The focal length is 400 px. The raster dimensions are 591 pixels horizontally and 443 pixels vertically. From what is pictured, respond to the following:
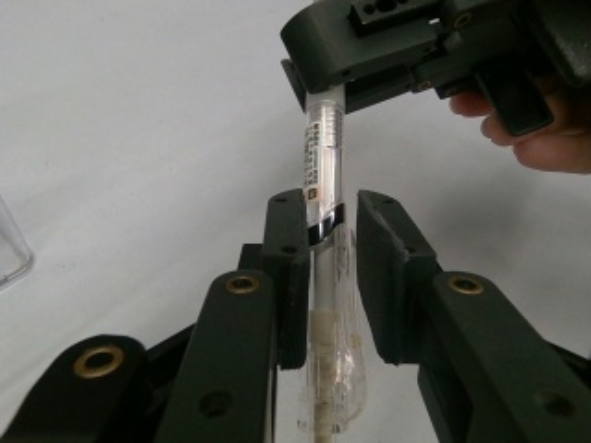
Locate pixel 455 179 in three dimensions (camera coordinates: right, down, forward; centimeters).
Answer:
(10.3, -2.7, 25.6)

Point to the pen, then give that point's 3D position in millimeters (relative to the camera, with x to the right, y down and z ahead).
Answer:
(324,167), at (7, -14, 102)

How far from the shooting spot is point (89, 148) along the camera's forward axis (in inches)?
8.41

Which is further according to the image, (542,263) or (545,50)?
(542,263)

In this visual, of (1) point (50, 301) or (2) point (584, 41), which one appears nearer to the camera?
(2) point (584, 41)

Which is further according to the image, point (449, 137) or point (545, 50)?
point (449, 137)

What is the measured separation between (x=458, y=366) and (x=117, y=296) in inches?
5.69

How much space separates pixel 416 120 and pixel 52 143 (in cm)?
23.2

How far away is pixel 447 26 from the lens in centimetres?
11.4

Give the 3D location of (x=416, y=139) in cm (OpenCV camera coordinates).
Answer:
(8.4, -5.7, 27.6)

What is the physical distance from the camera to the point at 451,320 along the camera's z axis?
0.211 ft

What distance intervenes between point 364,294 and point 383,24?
75 millimetres

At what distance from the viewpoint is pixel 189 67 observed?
0.911ft

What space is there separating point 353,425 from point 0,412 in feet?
0.40

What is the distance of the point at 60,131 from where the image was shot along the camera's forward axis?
217mm

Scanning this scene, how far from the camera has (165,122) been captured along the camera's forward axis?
0.24 metres

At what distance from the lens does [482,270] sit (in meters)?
0.21

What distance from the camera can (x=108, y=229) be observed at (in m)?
0.18
